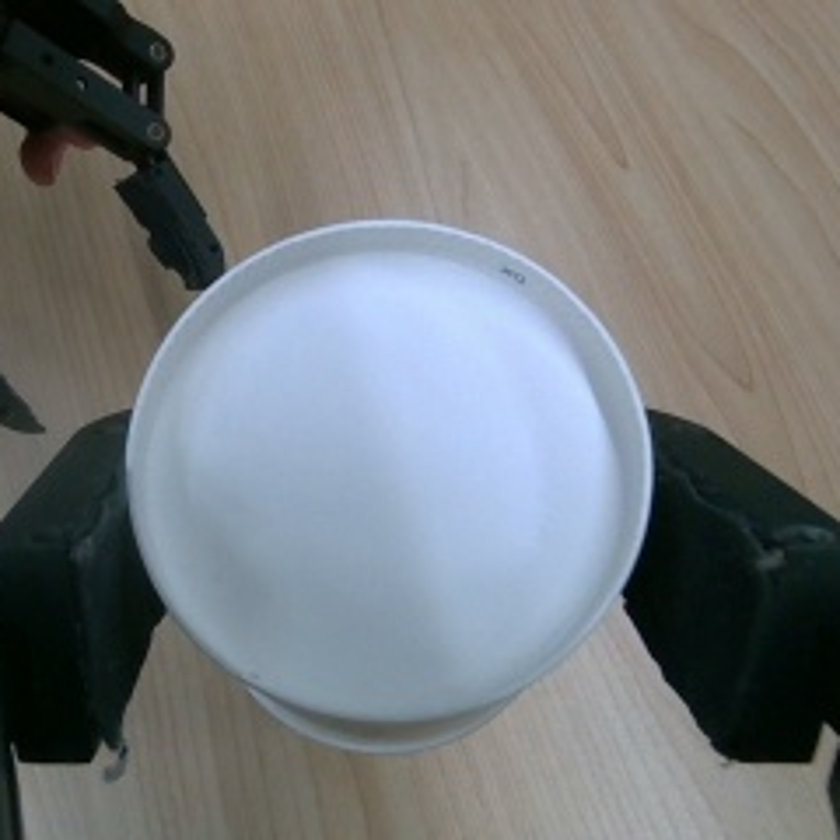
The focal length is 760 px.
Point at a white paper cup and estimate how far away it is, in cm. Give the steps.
Location: (390, 453)
Endpoints: (208, 652), (569, 291)
Size in pixels = √((569 − 208)² + (652 − 291)²) = 511 px
Physical size ≈ 5.1 cm
Distance = focal length × physical size ÷ size in pixels = 760 × 5.1 ÷ 511 = 7.6 cm
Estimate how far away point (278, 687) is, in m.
0.072
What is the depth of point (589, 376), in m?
0.079
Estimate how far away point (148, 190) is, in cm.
22.3
